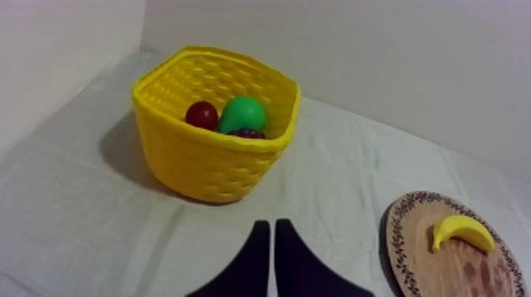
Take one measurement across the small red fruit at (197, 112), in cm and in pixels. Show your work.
True span ~ 4.5 cm
Endpoints: (187, 110), (218, 118)
Apparent span = sqrt((218 - 187)**2 + (118 - 110)**2) = 32 px
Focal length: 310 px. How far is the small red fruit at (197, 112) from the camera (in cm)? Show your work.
Depth = focal length * true span / apparent span = 310 * 4.5 / 32 = 43.6 cm
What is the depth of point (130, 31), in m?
0.58
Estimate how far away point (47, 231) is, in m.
0.26
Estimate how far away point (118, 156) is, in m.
0.37
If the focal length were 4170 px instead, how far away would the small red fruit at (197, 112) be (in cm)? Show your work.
Depth = focal length * true span / apparent span = 4170 * 4.5 / 32 = 586.4 cm
